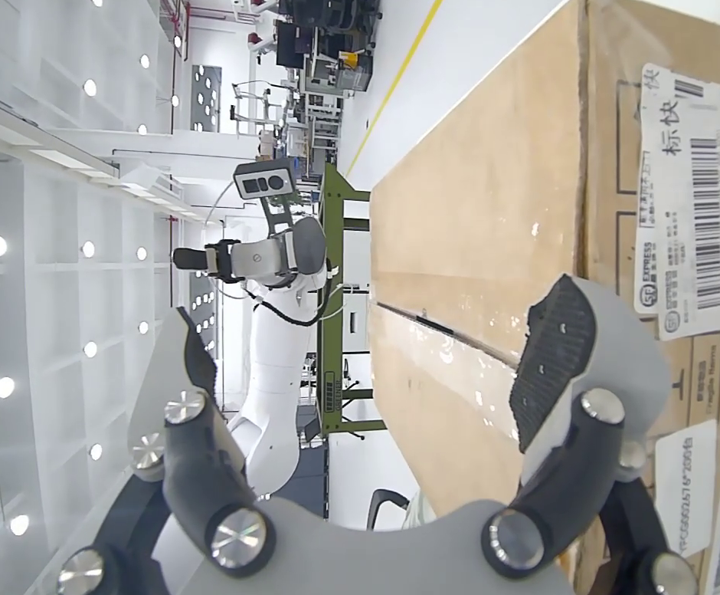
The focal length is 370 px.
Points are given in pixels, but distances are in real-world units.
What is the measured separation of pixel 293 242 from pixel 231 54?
681.8cm

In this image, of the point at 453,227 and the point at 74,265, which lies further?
the point at 74,265

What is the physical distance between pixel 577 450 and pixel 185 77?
289.80 inches

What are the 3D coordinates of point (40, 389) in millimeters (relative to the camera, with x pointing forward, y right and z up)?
(4308, -3648, -1049)

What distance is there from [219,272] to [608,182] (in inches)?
14.72

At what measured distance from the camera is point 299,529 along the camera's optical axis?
60mm

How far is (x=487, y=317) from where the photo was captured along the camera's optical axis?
0.503 feet

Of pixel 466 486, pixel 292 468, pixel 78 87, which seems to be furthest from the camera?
pixel 78 87

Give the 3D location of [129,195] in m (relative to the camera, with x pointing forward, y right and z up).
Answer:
(5.787, -3.569, 1.568)

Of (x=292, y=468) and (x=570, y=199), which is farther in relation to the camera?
(x=292, y=468)

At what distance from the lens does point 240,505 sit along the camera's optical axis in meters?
0.065

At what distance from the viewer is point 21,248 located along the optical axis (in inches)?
161.10

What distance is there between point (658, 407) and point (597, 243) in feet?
0.158

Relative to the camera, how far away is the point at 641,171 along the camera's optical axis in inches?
3.72

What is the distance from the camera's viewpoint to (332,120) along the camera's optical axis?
4.748 meters

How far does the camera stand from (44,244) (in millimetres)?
4376

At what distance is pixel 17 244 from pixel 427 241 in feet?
17.685

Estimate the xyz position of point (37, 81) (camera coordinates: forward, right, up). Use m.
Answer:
(3.786, -3.417, 2.262)

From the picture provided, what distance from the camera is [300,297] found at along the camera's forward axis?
0.511m

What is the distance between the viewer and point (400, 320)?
0.282 metres

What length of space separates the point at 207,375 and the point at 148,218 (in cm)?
729.6

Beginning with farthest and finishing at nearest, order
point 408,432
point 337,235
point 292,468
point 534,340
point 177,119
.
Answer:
point 177,119
point 337,235
point 292,468
point 408,432
point 534,340

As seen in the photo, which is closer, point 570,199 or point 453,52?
point 570,199
